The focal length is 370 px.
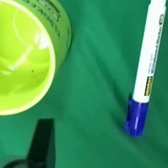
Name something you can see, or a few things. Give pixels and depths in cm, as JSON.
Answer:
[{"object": "marker", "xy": [147, 62], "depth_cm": 33.3}]

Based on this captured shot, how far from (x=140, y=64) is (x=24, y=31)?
111 mm

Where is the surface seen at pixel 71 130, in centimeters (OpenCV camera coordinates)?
(-1.3, 4.8, 37.5)

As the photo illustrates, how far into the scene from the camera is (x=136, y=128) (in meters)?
0.357

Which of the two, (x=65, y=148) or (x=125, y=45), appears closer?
(x=125, y=45)

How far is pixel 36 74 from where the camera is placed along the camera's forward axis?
33.5 centimetres

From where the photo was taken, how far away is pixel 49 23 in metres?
0.262

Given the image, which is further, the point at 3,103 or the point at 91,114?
the point at 91,114

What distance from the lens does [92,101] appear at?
0.363 metres

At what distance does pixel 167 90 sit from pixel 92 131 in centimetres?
8.6

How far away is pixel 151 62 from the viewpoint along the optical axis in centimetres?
33.3

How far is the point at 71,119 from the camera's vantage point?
37.1cm

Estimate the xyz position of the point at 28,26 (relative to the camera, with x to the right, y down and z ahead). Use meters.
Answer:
(-0.050, -0.052, 0.339)

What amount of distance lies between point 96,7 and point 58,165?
169 millimetres

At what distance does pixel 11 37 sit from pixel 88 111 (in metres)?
0.104

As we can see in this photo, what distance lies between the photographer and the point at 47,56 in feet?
1.123

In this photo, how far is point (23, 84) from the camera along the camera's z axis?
12.47 inches
